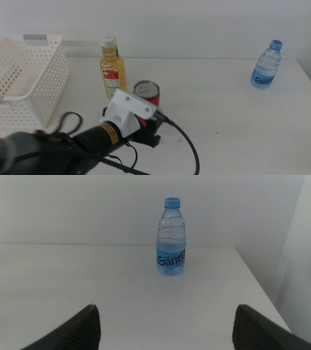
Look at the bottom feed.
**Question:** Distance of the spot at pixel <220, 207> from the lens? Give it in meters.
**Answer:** 0.594 m

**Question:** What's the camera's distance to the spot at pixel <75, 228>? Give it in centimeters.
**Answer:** 62.8 cm

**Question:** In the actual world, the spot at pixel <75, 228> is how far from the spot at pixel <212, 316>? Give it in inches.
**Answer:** 17.8 in

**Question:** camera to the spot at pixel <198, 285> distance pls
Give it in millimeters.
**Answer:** 464 mm

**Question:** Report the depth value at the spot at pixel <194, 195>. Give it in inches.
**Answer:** 22.8 in

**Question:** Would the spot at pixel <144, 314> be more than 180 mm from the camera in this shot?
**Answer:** yes

